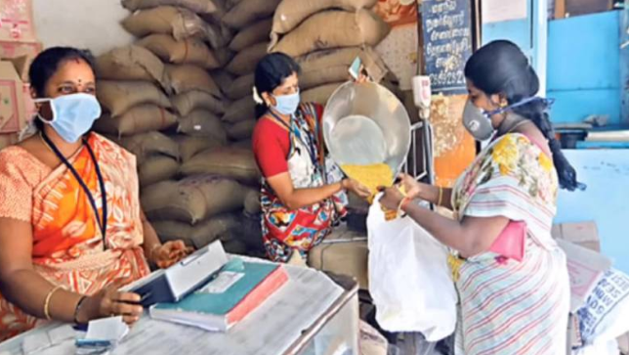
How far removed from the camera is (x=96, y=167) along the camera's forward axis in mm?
1210

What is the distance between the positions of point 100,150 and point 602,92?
2.90 meters

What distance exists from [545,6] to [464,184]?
4.02ft

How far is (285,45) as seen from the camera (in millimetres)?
2392

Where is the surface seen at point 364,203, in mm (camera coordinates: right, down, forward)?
(227, 119, 2110)

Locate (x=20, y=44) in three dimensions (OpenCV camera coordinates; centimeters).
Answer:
(-132, -60, 209)

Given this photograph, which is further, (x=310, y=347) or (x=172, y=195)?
(x=172, y=195)

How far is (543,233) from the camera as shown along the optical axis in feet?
4.02

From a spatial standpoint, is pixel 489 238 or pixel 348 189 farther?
pixel 348 189

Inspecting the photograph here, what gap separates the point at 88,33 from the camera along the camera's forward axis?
8.57 ft

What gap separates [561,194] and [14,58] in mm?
2853

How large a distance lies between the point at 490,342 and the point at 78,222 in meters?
1.11

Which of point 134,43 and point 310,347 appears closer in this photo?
point 310,347

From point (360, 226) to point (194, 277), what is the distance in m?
1.17

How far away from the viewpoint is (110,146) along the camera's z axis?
131cm

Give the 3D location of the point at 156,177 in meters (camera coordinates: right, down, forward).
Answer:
(-0.87, 0.00, 2.58)

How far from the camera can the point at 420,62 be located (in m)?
2.24

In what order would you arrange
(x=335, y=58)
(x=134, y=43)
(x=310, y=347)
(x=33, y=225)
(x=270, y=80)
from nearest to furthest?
(x=310, y=347) < (x=33, y=225) < (x=270, y=80) < (x=335, y=58) < (x=134, y=43)

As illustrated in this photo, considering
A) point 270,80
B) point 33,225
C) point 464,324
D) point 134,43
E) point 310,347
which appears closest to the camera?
point 310,347

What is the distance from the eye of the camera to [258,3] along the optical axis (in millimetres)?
2658

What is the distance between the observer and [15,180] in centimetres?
106

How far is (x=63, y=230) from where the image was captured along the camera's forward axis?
3.65ft

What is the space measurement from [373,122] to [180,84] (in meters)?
1.57
